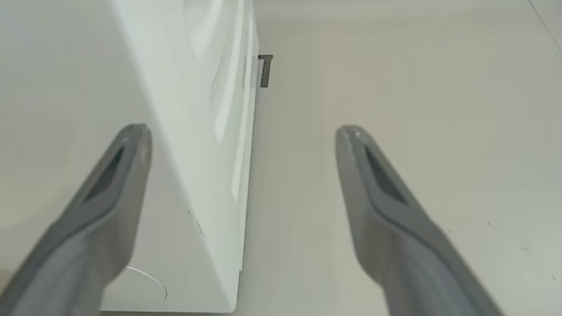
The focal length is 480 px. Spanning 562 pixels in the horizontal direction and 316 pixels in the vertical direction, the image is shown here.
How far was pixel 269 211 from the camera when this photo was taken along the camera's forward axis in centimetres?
57.3

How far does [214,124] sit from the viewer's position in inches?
16.07

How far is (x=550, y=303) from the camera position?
1.576 feet

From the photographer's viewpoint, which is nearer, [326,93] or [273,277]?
[273,277]

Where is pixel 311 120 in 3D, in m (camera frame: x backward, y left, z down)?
(-0.670, -0.042, -0.055)

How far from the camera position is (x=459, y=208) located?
1.834 feet

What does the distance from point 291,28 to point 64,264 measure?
0.788 meters

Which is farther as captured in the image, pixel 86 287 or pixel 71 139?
pixel 71 139

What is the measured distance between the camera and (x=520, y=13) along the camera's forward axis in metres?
0.795

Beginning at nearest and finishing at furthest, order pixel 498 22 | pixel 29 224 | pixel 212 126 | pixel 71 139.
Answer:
pixel 71 139 < pixel 29 224 < pixel 212 126 < pixel 498 22

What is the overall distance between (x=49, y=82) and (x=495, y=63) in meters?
0.653

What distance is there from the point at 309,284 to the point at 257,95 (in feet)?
1.020

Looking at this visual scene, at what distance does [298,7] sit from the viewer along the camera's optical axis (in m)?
0.858

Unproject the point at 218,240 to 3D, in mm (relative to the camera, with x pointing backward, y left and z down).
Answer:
(-405, 54, 68)

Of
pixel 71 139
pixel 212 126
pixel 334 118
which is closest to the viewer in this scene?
pixel 71 139

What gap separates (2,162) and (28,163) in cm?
1.8

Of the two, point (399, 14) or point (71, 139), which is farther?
point (399, 14)

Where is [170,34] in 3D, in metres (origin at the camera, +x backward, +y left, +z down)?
(-0.294, 0.071, -0.080)

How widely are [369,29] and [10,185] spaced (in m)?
0.636

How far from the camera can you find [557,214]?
0.546 m

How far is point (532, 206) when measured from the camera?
1.820ft

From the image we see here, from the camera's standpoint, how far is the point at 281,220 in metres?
0.564

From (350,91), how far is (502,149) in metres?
0.212
